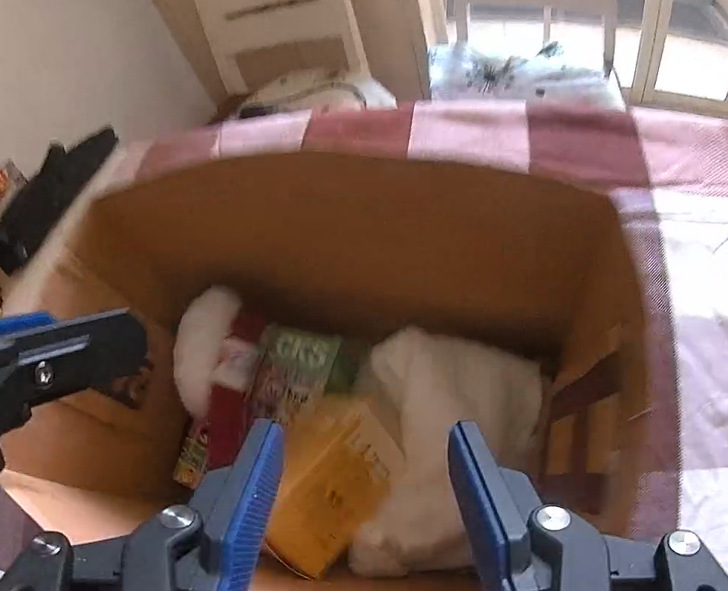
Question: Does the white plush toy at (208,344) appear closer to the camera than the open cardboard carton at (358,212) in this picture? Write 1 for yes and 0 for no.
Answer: 0

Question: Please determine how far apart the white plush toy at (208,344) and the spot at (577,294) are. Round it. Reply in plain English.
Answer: Straight-line distance, the white plush toy at (208,344) to the spot at (577,294): 19cm.

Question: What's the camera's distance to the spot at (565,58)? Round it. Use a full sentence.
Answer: Along the camera's viewing axis, the spot at (565,58) is 73cm out.

